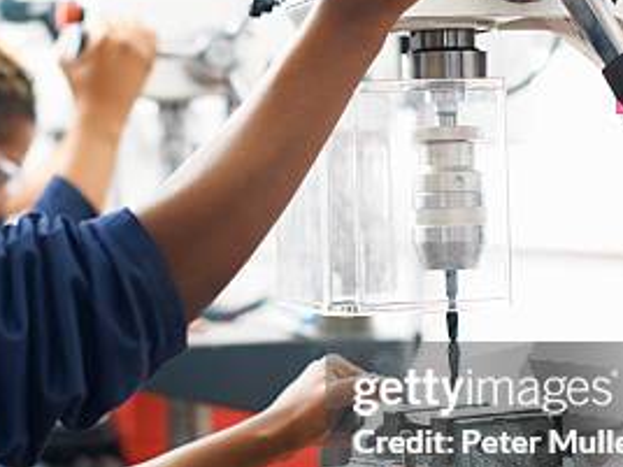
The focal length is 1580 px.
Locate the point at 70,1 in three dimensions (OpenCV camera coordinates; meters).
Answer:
(-0.30, -0.29, 1.97)

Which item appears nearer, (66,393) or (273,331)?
(66,393)

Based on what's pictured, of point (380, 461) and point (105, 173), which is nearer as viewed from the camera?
point (380, 461)

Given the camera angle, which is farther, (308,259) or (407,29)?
(308,259)

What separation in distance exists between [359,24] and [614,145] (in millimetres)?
893

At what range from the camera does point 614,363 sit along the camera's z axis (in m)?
1.18

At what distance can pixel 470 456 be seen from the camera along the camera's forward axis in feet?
3.21

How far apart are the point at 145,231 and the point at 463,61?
0.27 metres

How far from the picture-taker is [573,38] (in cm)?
105

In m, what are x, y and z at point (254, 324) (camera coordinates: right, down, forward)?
(-0.08, 0.13, 2.22)

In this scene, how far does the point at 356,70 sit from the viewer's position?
2.81ft

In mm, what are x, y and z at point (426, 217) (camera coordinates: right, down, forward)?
(70, -10, 981)

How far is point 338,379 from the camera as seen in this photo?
1252 mm

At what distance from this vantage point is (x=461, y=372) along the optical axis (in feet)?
3.46

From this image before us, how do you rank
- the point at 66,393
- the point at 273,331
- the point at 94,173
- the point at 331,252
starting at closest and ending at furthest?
the point at 66,393 → the point at 331,252 → the point at 94,173 → the point at 273,331

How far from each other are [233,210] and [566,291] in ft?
3.39

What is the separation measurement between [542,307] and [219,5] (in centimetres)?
59

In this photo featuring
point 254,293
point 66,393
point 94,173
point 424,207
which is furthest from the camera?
point 254,293

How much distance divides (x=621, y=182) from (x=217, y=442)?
1.97ft

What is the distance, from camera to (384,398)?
1.07m

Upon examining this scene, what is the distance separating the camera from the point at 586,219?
70.2 inches

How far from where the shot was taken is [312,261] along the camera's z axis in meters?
1.24

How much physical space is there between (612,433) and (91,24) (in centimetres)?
97
